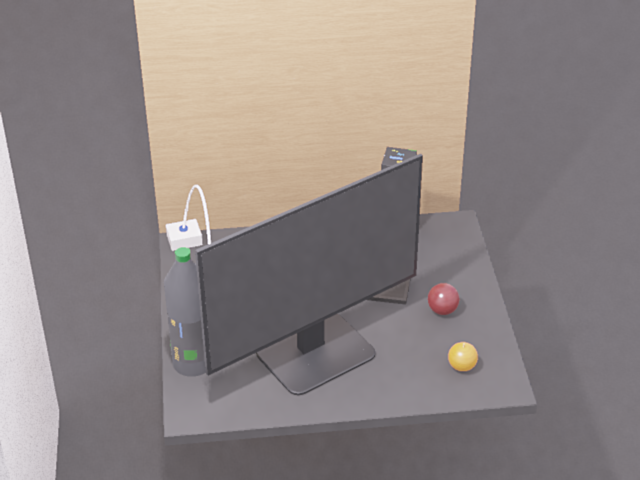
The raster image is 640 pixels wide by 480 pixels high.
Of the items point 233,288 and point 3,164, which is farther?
point 3,164

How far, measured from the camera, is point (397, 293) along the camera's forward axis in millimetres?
2951

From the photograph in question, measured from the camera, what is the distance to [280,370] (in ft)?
9.044

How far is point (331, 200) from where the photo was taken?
2.559m

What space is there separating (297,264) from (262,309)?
116mm

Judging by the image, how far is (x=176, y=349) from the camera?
272.0 centimetres

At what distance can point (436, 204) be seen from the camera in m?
3.429

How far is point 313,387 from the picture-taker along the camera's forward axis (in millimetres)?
2721

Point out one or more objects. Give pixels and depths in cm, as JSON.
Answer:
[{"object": "monitor", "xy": [309, 278], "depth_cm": 264.9}]

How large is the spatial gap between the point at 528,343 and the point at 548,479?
19.40 inches

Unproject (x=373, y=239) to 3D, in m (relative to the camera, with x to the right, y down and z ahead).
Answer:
(0.111, -0.001, 2.702)

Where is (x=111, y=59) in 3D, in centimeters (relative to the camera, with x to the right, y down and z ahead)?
(-77.9, -67.5, 485.6)

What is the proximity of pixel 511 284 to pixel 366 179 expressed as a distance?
140.1cm

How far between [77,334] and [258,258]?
1.351 m

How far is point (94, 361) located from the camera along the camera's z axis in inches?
143.37

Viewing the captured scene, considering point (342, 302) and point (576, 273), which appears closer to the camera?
point (342, 302)

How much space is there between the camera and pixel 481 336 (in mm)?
2847

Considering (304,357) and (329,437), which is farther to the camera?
(329,437)
